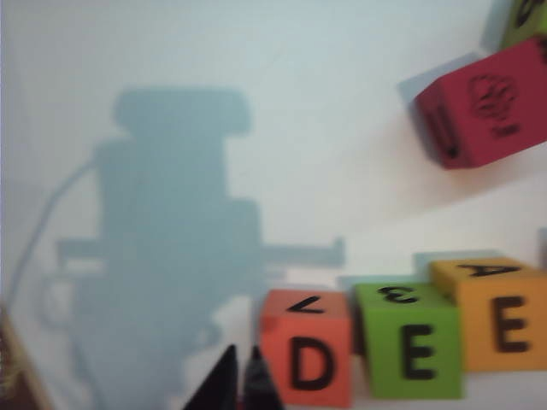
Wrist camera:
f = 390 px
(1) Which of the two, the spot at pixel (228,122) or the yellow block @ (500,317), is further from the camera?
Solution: spot at pixel (228,122)
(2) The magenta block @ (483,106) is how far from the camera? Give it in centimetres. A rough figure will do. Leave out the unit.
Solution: 20
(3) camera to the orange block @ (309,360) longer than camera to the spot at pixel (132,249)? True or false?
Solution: False.
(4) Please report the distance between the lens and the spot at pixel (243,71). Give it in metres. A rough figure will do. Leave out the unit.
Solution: 0.26
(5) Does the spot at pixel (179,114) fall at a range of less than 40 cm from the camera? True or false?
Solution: True.
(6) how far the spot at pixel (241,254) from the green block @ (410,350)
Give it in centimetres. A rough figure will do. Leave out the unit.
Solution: 12
